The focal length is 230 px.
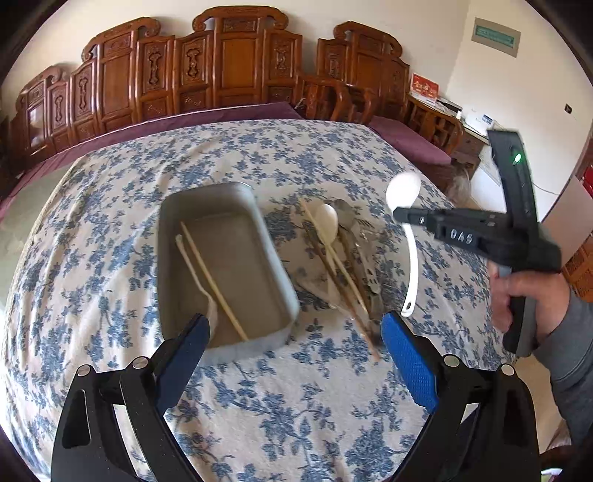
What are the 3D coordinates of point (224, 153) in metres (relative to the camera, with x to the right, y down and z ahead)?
(-0.156, -0.215, 0.445)

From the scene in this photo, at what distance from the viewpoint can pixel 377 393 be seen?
193 millimetres

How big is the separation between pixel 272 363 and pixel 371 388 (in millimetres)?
105

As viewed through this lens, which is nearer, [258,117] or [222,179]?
[222,179]

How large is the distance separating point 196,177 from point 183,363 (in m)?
0.378

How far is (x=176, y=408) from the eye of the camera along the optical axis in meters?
0.156

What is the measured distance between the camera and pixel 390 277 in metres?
0.289

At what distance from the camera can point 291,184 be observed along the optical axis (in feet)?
1.291

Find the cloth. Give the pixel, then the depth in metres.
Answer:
(278,408), 0.176 metres

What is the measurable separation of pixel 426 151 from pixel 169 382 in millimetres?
1246

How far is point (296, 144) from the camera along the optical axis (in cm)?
50.7

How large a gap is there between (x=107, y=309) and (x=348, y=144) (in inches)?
24.73

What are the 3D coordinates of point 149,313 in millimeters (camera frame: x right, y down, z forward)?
(-164, 69, 212)

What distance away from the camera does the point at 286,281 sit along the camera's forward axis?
0.212 metres

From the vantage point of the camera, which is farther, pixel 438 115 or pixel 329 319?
pixel 438 115

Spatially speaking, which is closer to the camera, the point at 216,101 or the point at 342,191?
the point at 342,191

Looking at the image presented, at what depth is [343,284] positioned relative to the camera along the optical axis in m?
0.275

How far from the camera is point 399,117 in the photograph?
1295mm
